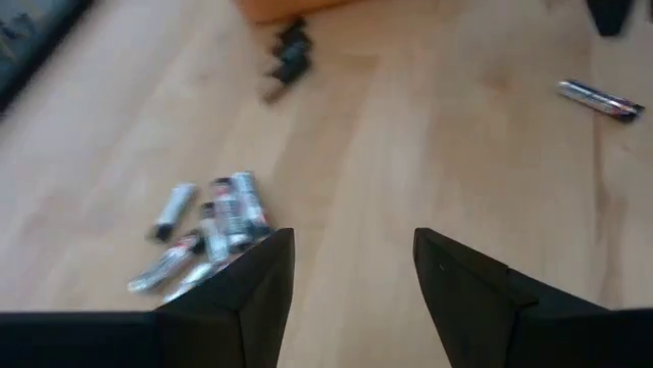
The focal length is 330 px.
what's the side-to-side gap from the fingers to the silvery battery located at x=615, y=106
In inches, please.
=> right 6
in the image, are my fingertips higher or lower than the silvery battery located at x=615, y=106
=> lower
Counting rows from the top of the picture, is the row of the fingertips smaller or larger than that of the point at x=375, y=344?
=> smaller
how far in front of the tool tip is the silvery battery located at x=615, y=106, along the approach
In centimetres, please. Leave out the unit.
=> 10
